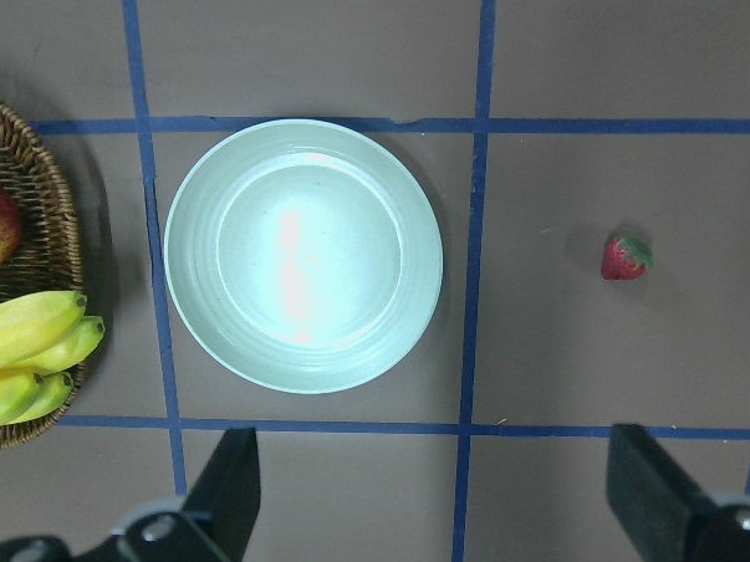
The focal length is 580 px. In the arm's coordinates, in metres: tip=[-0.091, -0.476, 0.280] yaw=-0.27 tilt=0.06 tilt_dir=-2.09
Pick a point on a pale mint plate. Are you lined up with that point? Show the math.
Pale mint plate: pixel (304, 241)
Spot straight below the gripper: (420, 252)
Offset right in the image: about -0.085 m
Offset up in the image: about 0.008 m
Image right, in the arm's axes = (cos(yaw), sin(yaw)) = (cos(-0.27), sin(-0.27)) = (0.964, -0.267)
Image up, in the arm's axes = (-sin(yaw), cos(yaw)) = (0.267, 0.964)
Move = offset right * image right + offset up * image up = -0.085 * (0.964, -0.267) + 0.008 * (0.267, 0.964) = (-0.080, 0.030) m
Goal = tip + move = (-0.091, -0.476) + (-0.080, 0.030) = (-0.171, -0.446) m
Distance to move = sqrt((-0.080)^2 + 0.030^2) = 0.085 m
Lined up (within 0.02 m)? 0.085 >= 0.02, so no
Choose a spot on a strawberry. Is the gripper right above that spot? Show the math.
Strawberry: pixel (627, 255)
Spot straight below the gripper: (420, 252)
Offset right in the image: about 0.141 m
Offset up in the image: about -0.002 m
Image right, in the arm's axes = (cos(yaw), sin(yaw)) = (cos(-0.27), sin(-0.27)) = (0.964, -0.267)
Image up, in the arm's axes = (-sin(yaw), cos(yaw)) = (0.267, 0.964)
Move = offset right * image right + offset up * image up = 0.141 * (0.964, -0.267) + (-0.002) * (0.267, 0.964) = (0.135, -0.040) m
Goal = tip + move = (-0.091, -0.476) + (0.135, -0.040) = (0.044, -0.516) m
Distance to move = sqrt(0.135^2 + (-0.040)^2) = 0.141 m
Lined up (within 0.02 m)? 0.141 >= 0.02, so no
